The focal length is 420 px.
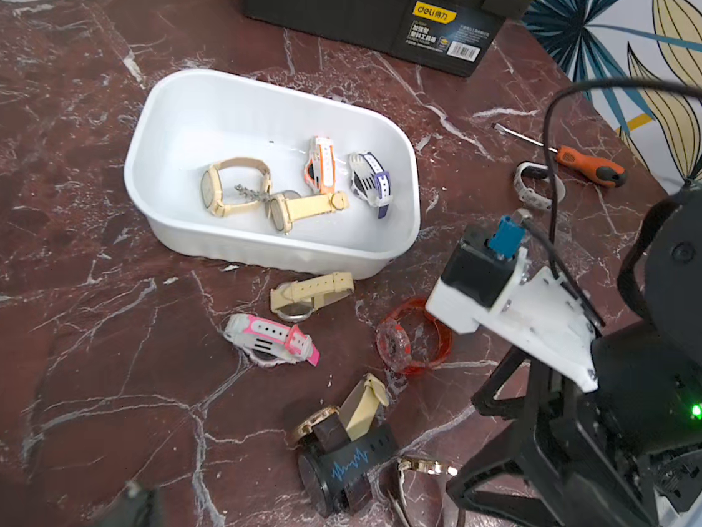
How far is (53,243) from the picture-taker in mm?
350

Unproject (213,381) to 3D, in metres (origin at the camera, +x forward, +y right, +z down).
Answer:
(0.335, -0.108, 0.088)

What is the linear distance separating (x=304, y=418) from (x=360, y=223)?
190 millimetres

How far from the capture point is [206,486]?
303 millimetres

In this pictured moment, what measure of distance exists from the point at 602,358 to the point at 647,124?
637mm

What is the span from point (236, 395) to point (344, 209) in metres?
0.188

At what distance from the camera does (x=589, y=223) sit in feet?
1.795

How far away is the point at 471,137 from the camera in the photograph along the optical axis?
55.7 centimetres

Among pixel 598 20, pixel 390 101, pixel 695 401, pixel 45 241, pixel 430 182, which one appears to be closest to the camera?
pixel 695 401

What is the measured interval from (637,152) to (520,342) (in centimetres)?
66.1

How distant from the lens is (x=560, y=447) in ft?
0.644

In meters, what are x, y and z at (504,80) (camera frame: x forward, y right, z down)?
(0.641, 0.238, -0.264)

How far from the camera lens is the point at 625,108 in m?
0.687

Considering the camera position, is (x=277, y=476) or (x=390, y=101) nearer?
(x=277, y=476)

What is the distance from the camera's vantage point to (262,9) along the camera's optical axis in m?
0.526

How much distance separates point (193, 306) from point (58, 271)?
0.348 feet

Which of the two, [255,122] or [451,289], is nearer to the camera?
[451,289]

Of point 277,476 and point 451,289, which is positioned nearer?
point 451,289

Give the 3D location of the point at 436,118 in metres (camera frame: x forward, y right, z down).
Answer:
(0.555, 0.114, -0.180)

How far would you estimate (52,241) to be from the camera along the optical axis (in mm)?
350

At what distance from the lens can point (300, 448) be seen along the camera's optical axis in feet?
1.027

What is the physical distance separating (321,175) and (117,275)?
0.197 m

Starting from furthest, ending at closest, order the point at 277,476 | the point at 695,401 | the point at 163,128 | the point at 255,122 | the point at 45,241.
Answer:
the point at 255,122 > the point at 163,128 > the point at 45,241 > the point at 277,476 > the point at 695,401
